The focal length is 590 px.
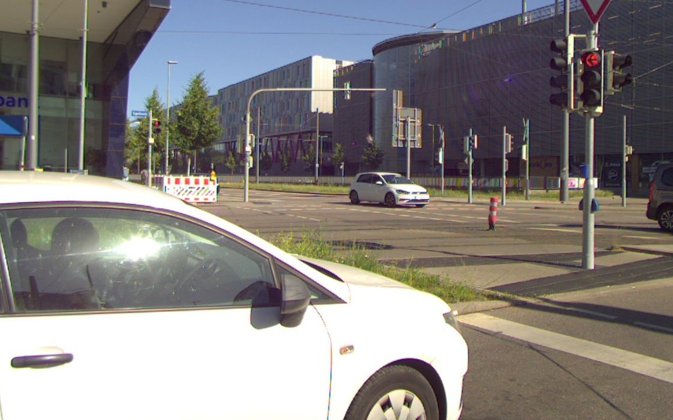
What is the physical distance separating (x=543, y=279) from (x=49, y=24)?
2928 centimetres

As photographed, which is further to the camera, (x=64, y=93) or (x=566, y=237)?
(x=64, y=93)

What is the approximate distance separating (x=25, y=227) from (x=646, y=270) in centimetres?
868

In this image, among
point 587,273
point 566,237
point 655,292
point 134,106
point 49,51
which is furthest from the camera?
point 49,51

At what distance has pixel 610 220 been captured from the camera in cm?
1828

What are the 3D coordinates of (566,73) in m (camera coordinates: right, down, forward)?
(3.49, -2.02, 9.16)

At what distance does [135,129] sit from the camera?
43827 mm

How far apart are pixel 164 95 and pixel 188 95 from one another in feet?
17.7

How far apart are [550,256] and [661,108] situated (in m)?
64.9

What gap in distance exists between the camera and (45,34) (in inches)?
1225

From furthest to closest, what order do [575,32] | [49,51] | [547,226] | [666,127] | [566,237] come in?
[666,127] > [49,51] > [547,226] > [566,237] > [575,32]

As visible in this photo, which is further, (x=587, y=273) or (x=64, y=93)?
(x=64, y=93)

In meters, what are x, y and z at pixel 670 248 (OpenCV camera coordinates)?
(5.83, 0.63, 10.84)

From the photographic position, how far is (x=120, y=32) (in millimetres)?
30988

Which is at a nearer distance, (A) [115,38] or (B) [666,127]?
(A) [115,38]

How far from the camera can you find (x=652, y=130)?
66.3m

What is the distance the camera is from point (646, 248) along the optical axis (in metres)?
11.0

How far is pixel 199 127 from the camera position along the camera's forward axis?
115 feet

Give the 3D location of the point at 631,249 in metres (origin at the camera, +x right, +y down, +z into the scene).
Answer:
(5.21, 0.64, 10.94)

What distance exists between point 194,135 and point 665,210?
26314 mm

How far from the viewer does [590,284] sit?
25.7 feet

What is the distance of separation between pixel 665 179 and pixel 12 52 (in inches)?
1201

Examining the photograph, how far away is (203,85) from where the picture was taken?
35.9m
